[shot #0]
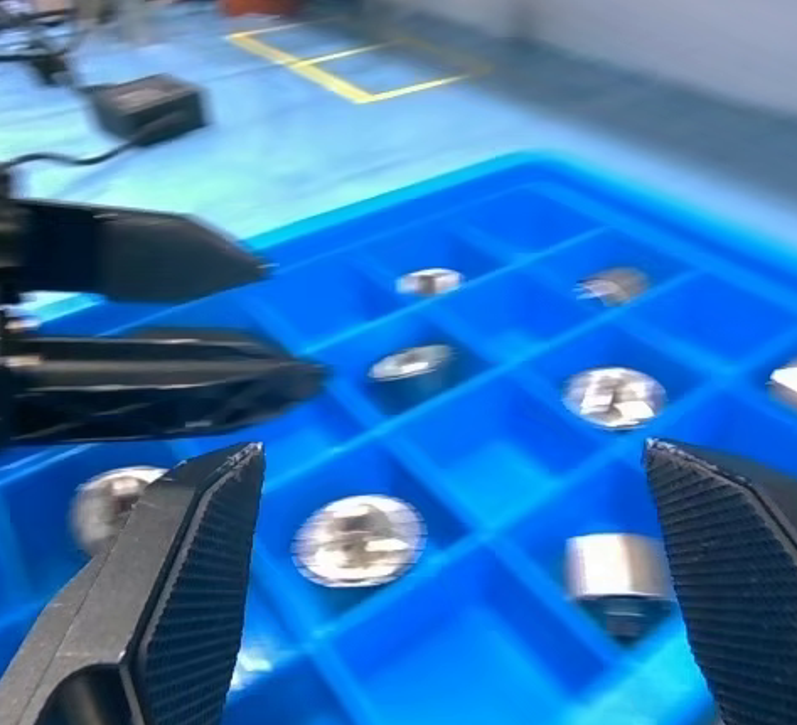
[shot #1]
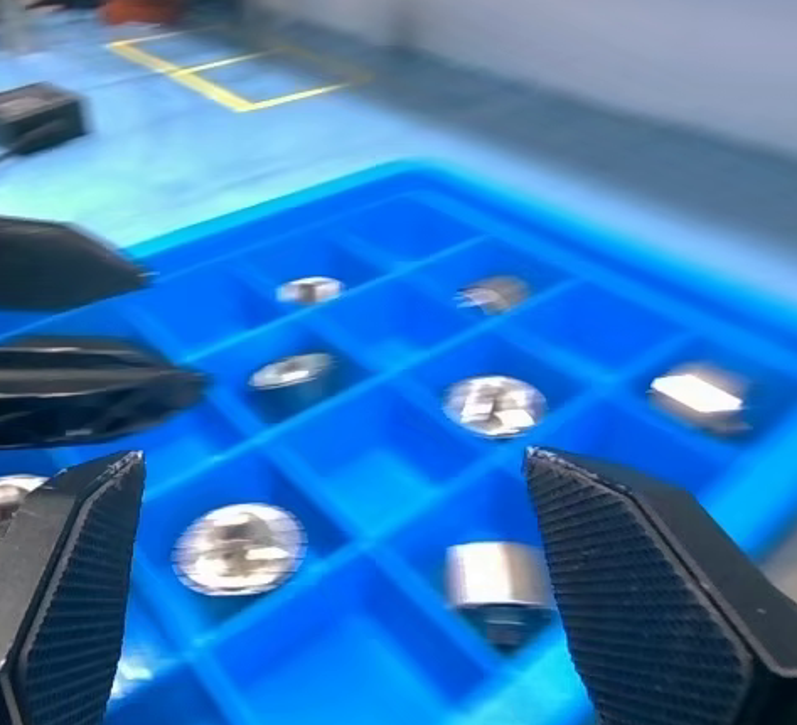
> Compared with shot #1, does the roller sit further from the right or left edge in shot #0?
left
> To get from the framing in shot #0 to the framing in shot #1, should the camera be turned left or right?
right
